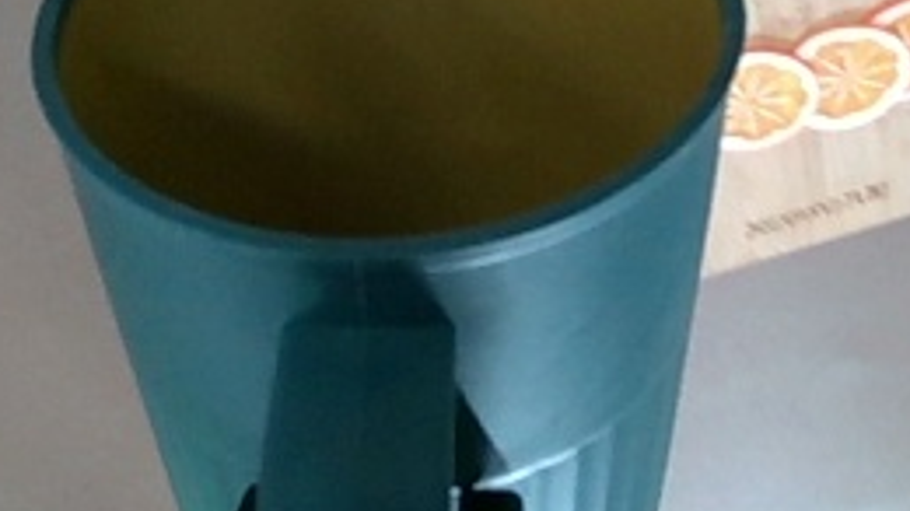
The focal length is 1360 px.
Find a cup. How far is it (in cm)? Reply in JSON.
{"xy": [386, 82], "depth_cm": 19.1}
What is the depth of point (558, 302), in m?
0.138
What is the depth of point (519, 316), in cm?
13.7
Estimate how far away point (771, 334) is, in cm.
72.5
